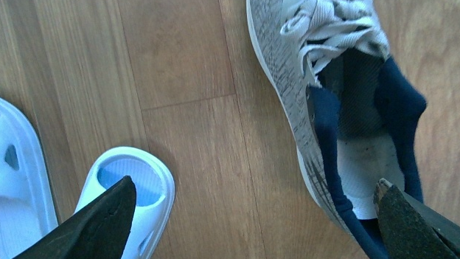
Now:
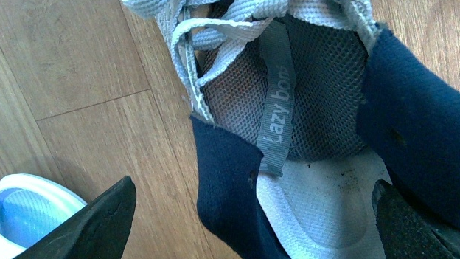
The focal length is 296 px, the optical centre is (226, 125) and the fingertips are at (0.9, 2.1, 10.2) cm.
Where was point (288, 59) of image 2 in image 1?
[340, 76]
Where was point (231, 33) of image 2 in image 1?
[327, 53]
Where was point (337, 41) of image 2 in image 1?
[373, 63]
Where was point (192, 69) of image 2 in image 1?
[311, 66]
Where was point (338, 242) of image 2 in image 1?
[362, 193]
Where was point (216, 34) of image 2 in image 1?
[318, 53]
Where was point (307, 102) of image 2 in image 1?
[349, 101]
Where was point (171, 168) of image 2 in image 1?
[240, 152]
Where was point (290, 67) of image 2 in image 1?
[340, 80]
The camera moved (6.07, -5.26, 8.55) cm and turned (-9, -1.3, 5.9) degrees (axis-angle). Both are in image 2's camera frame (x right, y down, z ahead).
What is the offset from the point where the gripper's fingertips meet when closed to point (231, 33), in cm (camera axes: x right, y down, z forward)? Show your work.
Match in image 1: (327, 53)
Lens distortion: small
With the camera's turn undone = (327, 53) rotated by (9, 1.3, -5.9) degrees = (330, -11)
Parallax in x = 330 − 231 = 99 px
Pixels from centre = 330 − 226 = 104 px
Depth = (focal length × move right − pixels from centre × move ahead) / parallax = (296 × 6.07 − 104 × 8.55) / 99 = (1796.72 − 889.2) / 99 = 907.52 / 99 = 9.2 cm
Right of the camera = (x − centre x) × depth / focal length = (231 − 226) × 9.2 / 296 = 0.2 cm
Down from the camera = (y − centre y) × depth / focal length = (33 − 125) × 9.2 / 296 = -2.9 cm
From the fingertips = (right, down, depth) − fingertips = (0.2, -2.9, 9.2) − (0.9, 2.1, 10.2) = (-0.7, -5.0, -1.0) cm
If I closed now, would that point be between the fingertips? no
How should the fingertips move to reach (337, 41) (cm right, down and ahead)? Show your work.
Match in image 1: (373, 63)
Lens distortion: small
With the camera's turn undone = (373, 63) rotated by (9, 1.3, -5.9) degrees = (379, -5)
Parallax in y = -5 − 41 = -46 px
Pixels from centre = -5 − 125 = -130 px
Depth = (focal length × move down − pixels from centre × move ahead) / parallax = (296 × (-5.26) − (-130) × 8.55) / (-46) = (-1556.96 − (-1111.5)) / (-46) = -445.46 / (-46) = 9.7 cm
Right of the camera = (x − centre x) × depth / focal length = (337 − 226) × 9.7 / 296 = 3.6 cm
Down from the camera = (y − centre y) × depth / focal length = (41 − 125) × 9.7 / 296 = -2.8 cm
From the fingertips = (right, down, depth) − fingertips = (3.6, -2.8, 9.7) − (0.9, 2.1, 10.2) = (2.7, -4.9, -0.5) cm
If I closed now, would that point be between the fingertips? no
